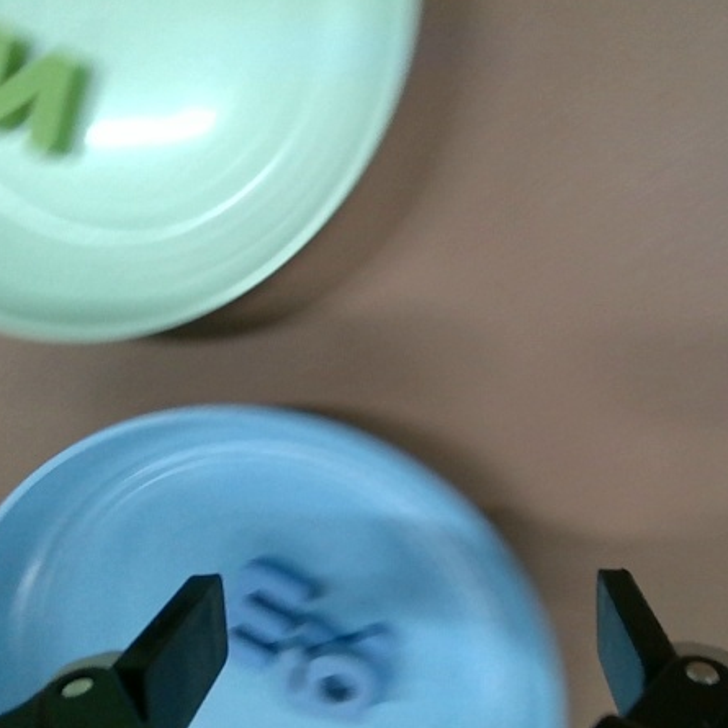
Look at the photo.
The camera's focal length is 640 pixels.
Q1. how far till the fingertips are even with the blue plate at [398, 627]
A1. Roughly 0.047 m.

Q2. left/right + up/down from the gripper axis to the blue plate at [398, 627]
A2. Left by 0.008 m / down by 0.040 m.

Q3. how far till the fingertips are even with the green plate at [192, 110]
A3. Roughly 0.049 m.

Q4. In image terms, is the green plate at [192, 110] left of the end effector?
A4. Yes.

